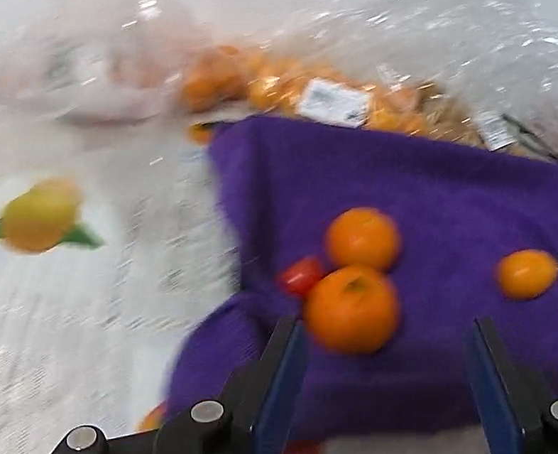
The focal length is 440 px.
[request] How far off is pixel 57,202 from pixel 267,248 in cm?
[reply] 14.5 cm
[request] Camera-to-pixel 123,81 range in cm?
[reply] 26.9 cm
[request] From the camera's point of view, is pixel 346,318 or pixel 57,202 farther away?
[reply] Pixel 57,202
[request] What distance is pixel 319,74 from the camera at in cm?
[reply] 38.3 cm
